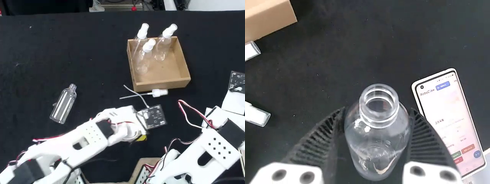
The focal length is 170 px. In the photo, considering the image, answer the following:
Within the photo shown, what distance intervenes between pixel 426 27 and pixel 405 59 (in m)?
0.061

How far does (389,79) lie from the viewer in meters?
0.244

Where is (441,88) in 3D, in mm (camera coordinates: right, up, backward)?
(112, 2, -256)

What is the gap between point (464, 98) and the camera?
26.0cm

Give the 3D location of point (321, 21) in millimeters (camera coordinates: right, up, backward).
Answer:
(-58, 90, -231)

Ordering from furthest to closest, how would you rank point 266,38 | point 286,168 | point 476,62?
point 476,62 → point 266,38 → point 286,168

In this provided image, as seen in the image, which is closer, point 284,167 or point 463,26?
point 284,167

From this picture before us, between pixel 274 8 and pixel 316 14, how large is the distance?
6.2 cm

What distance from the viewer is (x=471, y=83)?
268mm

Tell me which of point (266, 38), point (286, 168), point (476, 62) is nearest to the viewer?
point (286, 168)

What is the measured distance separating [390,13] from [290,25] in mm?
136

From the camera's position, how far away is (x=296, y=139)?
0.220 metres

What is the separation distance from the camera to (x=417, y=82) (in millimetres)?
250

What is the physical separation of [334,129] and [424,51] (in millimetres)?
199

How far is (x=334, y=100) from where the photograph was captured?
22.9cm

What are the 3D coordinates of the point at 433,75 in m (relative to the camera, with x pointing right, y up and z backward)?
(0.099, 0.021, -0.255)

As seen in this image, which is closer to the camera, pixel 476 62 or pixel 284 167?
pixel 284 167

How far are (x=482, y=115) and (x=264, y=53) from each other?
322mm

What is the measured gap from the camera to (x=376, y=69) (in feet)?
0.792

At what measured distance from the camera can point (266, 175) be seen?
73 mm

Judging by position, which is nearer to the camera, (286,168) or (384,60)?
(286,168)

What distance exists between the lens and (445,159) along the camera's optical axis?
8.4cm
